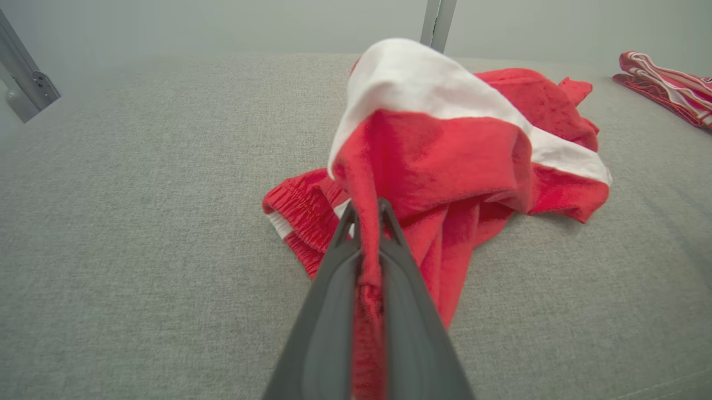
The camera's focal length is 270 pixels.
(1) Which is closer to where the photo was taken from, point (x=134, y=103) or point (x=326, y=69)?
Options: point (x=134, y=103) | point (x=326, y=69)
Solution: point (x=134, y=103)
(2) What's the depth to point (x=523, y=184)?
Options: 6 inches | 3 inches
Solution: 6 inches
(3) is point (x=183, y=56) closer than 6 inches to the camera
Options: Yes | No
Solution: No
